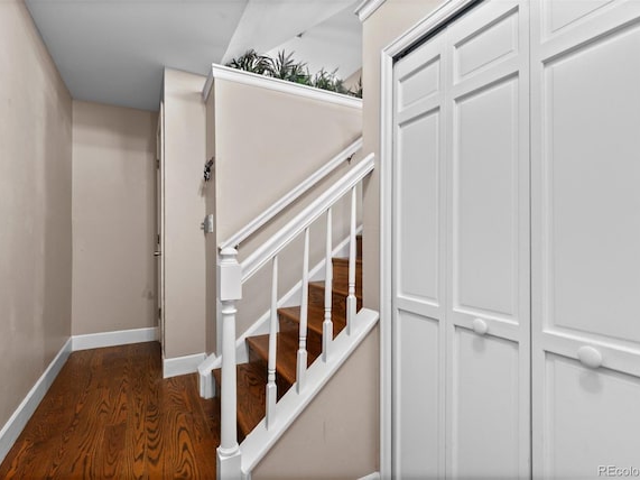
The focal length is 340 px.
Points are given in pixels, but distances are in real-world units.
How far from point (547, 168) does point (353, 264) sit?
2.50 ft

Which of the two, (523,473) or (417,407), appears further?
(417,407)

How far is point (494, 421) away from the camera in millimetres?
1071

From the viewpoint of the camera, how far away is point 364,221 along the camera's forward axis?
1546 millimetres

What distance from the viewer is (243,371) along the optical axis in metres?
2.04

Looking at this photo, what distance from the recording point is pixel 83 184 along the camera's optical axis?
311 cm

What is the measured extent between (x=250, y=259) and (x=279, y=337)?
1.05 m

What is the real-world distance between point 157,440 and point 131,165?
2573 millimetres

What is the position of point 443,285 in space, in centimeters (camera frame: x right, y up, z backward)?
(43, -16, -121)

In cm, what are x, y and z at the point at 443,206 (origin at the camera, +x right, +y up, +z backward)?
(43, 12, -121)

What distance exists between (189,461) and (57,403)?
1.17 metres

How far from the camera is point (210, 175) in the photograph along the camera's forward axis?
8.17 feet

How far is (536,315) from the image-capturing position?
0.96m

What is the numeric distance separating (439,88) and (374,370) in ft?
3.75

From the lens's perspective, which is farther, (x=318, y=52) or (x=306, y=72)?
(x=318, y=52)

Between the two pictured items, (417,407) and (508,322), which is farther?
(417,407)

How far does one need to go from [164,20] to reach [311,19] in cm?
113

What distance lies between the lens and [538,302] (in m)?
0.96

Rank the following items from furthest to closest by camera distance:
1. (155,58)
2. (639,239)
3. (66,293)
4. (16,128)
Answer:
(66,293)
(155,58)
(16,128)
(639,239)

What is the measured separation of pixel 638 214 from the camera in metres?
0.77

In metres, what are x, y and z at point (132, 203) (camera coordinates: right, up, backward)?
(-1.85, 0.36, -3.32)

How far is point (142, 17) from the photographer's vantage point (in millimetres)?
2009

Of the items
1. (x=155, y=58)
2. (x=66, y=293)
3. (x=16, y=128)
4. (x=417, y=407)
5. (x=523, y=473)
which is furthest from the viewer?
(x=66, y=293)
